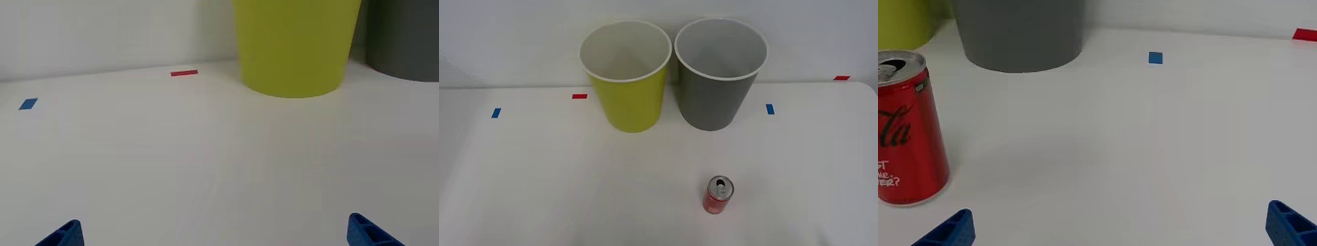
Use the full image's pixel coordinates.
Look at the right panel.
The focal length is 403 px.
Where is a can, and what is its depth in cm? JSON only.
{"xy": [905, 129], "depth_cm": 25.9}
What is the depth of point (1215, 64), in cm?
54.3
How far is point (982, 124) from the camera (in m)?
0.391
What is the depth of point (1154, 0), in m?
0.621
